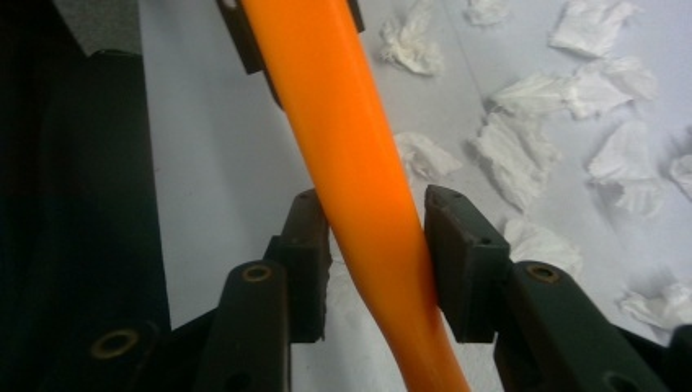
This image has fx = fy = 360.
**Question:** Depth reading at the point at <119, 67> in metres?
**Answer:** approx. 0.222 m

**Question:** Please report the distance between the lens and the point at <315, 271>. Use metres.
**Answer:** approx. 0.073 m

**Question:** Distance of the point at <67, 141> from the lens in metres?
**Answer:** approx. 0.207 m

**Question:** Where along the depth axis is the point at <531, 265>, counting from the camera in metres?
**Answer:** approx. 0.071 m

